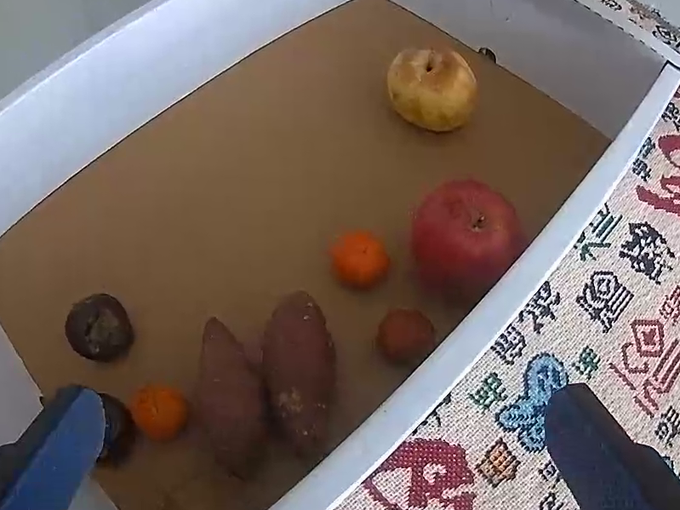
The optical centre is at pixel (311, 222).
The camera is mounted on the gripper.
**Question:** Compute the position of the sweet potato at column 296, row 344 relative to the camera in m. Axis convention: x right, y down, z forward.
**Answer:** (-0.013, 0.055, 0.264)

